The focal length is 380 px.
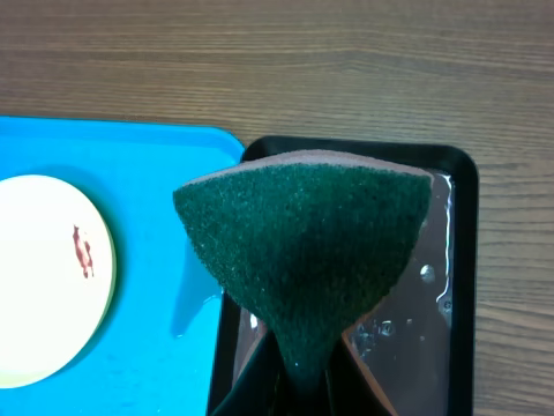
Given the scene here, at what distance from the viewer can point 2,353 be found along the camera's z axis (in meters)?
0.354

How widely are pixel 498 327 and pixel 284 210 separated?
291 mm

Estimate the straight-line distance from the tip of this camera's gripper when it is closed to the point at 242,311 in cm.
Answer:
23.5

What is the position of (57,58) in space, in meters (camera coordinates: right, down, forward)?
(-0.238, -0.162, 0.419)

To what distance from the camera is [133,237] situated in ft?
1.169

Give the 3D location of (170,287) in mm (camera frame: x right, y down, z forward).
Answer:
(-94, 70, 339)

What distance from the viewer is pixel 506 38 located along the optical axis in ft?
1.073

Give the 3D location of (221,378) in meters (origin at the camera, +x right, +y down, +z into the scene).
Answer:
(-0.044, 0.135, 0.299)

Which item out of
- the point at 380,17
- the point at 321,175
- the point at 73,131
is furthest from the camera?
the point at 73,131

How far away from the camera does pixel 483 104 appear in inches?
12.58

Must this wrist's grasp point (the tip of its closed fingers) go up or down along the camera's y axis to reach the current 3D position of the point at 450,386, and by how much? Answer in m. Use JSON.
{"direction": "down", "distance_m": 0.101}

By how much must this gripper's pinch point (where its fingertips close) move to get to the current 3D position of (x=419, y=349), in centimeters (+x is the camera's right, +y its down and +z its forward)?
(10.7, 7.8, 19.5)

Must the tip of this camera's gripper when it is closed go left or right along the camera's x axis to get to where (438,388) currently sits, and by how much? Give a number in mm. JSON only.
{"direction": "right", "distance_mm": 119}

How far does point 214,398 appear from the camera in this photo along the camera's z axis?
0.293 metres

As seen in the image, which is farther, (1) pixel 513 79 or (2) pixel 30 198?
(2) pixel 30 198

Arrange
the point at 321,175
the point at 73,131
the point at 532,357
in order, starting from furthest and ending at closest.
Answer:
1. the point at 73,131
2. the point at 532,357
3. the point at 321,175

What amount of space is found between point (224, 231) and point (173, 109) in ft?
1.089

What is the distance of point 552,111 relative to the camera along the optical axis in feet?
1.006

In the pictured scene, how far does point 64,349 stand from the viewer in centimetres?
34.2

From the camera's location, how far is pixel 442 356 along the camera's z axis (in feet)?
0.935

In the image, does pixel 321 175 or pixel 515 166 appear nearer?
pixel 321 175

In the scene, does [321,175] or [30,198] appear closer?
[321,175]

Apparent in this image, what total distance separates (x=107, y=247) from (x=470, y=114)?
34.6 centimetres

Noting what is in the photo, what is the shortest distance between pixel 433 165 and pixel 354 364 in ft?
0.897

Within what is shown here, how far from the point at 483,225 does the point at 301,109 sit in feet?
0.624

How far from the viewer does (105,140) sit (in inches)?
15.11

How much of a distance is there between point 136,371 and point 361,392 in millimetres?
321
